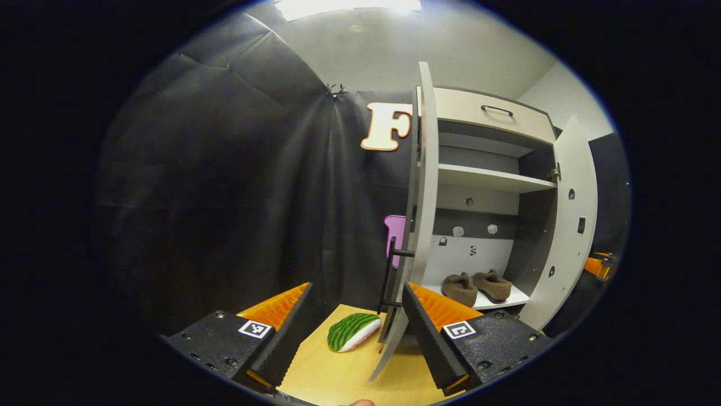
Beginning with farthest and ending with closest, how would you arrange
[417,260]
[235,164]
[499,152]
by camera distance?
[499,152], [235,164], [417,260]

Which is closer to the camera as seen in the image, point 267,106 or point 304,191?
point 267,106

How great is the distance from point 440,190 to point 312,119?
628 millimetres

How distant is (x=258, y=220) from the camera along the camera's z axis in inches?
17.74

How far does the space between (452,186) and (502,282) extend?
1.525 feet

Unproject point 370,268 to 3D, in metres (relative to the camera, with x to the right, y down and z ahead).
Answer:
(0.048, 0.350, 0.829)

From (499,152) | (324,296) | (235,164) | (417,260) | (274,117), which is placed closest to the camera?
(417,260)

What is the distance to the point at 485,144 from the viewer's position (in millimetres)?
511

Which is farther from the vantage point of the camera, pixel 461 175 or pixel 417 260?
pixel 461 175

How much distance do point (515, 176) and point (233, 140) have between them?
74.9 cm

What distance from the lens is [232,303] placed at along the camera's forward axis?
325 millimetres

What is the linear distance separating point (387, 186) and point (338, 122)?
0.467 metres

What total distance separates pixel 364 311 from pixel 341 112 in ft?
3.999

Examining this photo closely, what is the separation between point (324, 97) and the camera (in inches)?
28.75

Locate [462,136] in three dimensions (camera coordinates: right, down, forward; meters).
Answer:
(0.344, -0.265, 0.503)

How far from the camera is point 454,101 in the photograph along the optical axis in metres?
0.395

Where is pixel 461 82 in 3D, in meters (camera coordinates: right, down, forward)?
(0.668, -0.931, 0.791)

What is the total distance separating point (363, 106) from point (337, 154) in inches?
13.30

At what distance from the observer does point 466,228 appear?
0.644 m

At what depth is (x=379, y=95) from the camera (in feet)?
2.637

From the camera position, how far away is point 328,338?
0.509m

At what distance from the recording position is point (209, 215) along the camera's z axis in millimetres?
287

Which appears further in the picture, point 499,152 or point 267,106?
point 499,152
